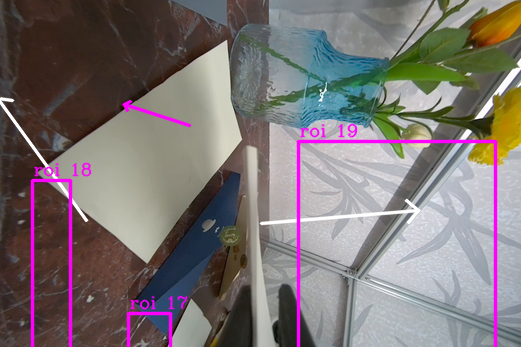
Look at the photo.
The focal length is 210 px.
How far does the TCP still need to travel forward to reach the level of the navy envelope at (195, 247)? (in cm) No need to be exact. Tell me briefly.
Around 14 cm to go.

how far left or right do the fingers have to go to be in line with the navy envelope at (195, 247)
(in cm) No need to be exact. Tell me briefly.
About 9 cm to the left.

